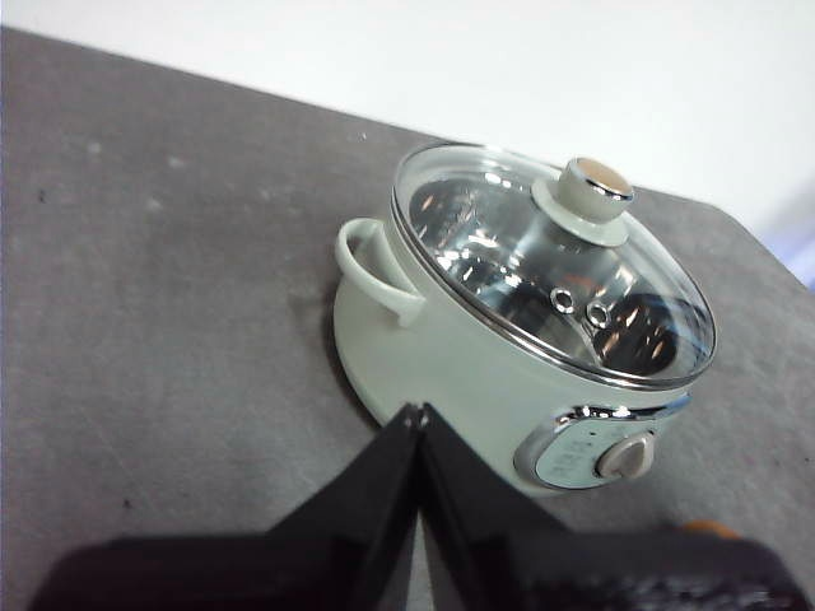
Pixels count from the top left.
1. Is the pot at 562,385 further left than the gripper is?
Nope.
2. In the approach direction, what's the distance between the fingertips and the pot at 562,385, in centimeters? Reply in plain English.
The axial distance from the jaws to the pot at 562,385 is 16.4cm.
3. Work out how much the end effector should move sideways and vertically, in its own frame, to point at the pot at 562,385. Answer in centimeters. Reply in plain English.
The sideways and vertical offset from the gripper's axis to the pot at 562,385 is 7.4cm to the right and 7.4cm down.
